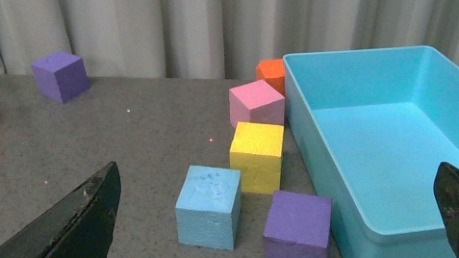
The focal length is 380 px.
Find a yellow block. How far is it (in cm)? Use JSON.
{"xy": [257, 156], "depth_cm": 43.2}
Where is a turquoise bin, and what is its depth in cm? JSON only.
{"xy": [353, 236], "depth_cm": 34.1}
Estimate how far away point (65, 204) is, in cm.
8.0
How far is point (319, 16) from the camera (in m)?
0.708
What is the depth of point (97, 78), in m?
0.719
